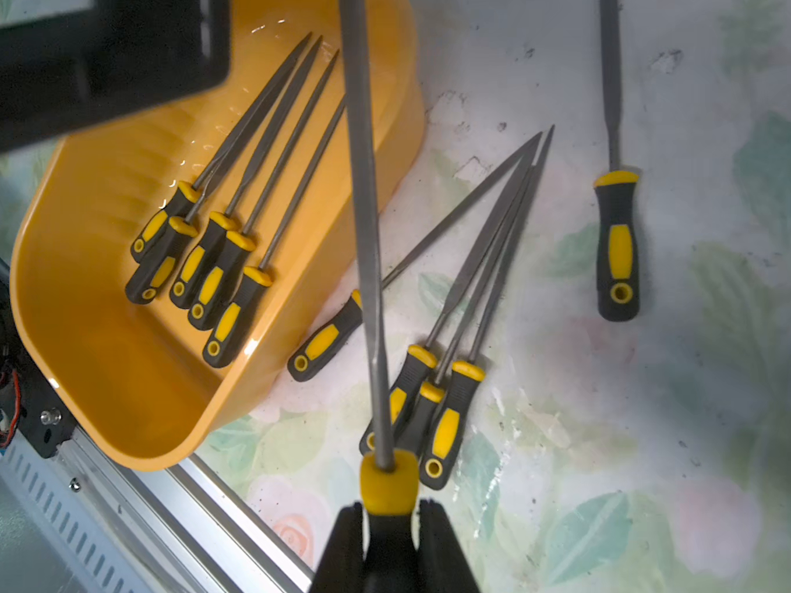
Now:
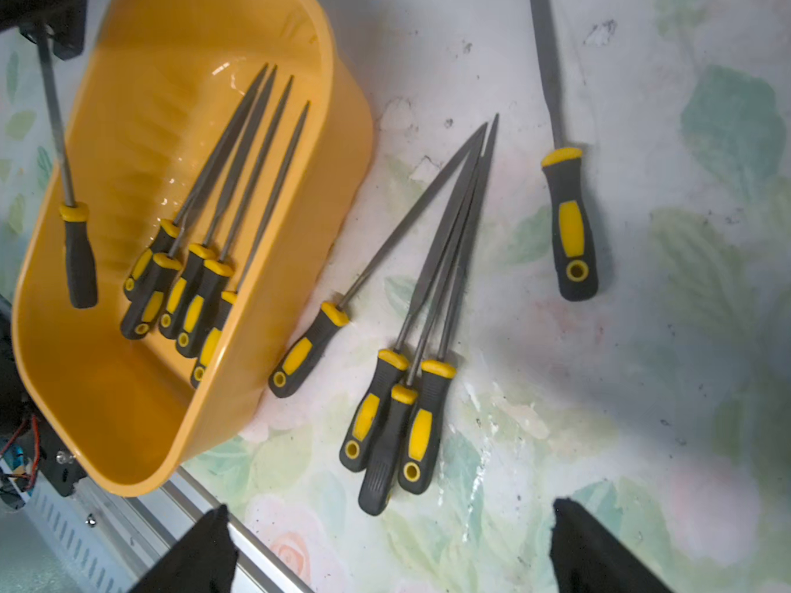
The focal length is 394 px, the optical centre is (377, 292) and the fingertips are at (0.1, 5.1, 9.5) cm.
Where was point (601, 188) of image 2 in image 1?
[648, 215]
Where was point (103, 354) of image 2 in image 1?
[105, 315]
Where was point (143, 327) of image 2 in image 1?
[150, 292]
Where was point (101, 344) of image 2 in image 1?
[103, 305]
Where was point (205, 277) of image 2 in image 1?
[226, 249]
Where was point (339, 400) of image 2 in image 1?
[359, 389]
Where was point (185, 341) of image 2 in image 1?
[199, 312]
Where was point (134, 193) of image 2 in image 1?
[151, 149]
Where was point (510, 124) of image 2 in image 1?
[565, 137]
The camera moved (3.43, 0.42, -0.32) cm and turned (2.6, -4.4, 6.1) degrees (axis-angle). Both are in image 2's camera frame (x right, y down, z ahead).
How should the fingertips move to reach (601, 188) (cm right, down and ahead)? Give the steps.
Same point in image 1: (648, 215)
Lens distortion: small
Without the rotation = (648, 215) rotated by (-2.6, 4.4, -6.1) degrees = (683, 198)
Shift in x = 683 − 601 = 82 px
Pixels from centre = 683 − 377 = 306 px
Depth = (focal length × move right − pixels from centre × move ahead) / shift = (394 × 3.43 − 306 × (-0.32)) / 82 = (1351.42 − (-97.92)) / 82 = 1449.34 / 82 = 17.7 cm
Right of the camera ≈ 10.1 cm
Down from the camera ≈ -4.4 cm
From the fingertips = (right, down, depth) − fingertips = (10.1, -4.4, 17.7) − (0.1, 5.1, 9.5) = (10.0, -9.5, 8.2) cm
If I closed now, would that point be between the fingertips? no
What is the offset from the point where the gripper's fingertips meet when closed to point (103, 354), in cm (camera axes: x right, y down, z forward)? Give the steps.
Same point in image 1: (105, 315)
Lens distortion: small
Without the rotation = (105, 315) rotated by (-2.6, 4.4, -6.1) degrees = (151, 357)
Shift in x = 151 − 103 = 48 px
Pixels from centre = 151 − 377 = -226 px
Depth = (focal length × move right − pixels from centre × move ahead) / shift = (394 × 3.43 − (-226) × (-0.32)) / 48 = (1351.42 − 72.32) / 48 = 1279.1 / 48 = 26.6 cm
Right of the camera ≈ -18.6 cm
Down from the camera ≈ 3.9 cm
From the fingertips = (right, down, depth) − fingertips = (-18.6, 3.9, 26.6) − (0.1, 5.1, 9.5) = (-18.7, -1.2, 17.1) cm
If I closed now, would that point be between the fingertips? no
